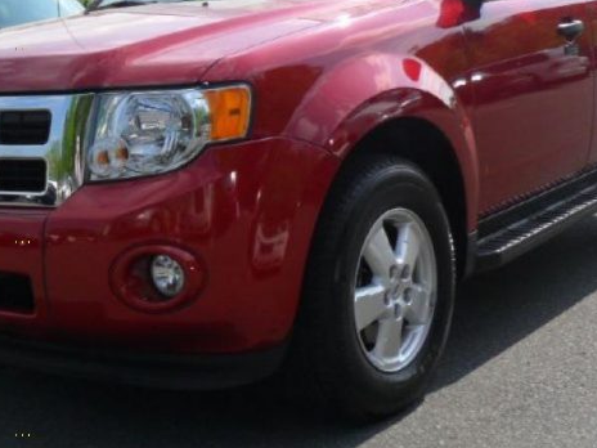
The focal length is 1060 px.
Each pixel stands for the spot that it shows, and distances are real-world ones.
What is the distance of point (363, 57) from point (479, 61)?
73 cm

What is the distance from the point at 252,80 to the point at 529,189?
181 cm

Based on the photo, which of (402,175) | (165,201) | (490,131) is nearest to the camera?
(165,201)

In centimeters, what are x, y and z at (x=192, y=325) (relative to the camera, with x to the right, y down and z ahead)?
(-29, 27, 287)

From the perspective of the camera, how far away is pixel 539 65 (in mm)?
4243

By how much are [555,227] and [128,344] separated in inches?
82.8

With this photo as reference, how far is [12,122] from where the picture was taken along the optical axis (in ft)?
9.84

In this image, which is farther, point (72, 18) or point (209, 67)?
point (72, 18)

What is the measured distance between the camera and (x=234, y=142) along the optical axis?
9.38 ft

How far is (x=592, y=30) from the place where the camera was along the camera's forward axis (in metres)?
4.72

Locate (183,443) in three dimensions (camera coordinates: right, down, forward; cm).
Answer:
(-36, 68, 330)

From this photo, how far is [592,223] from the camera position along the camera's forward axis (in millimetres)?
6367

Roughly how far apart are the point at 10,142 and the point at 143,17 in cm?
89

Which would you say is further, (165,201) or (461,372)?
(461,372)

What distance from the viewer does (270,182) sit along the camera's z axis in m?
2.89

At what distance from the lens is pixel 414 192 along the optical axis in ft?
11.2

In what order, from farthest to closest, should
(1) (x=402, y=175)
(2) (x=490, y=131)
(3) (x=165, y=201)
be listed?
(2) (x=490, y=131), (1) (x=402, y=175), (3) (x=165, y=201)

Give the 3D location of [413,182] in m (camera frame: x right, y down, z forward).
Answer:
(0.37, -0.14, 3.41)

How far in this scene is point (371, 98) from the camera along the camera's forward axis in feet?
10.6

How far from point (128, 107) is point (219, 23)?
56 cm

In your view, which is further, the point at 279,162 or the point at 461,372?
the point at 461,372

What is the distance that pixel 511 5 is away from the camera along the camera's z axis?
4124 mm

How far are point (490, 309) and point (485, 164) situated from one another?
3.15 feet
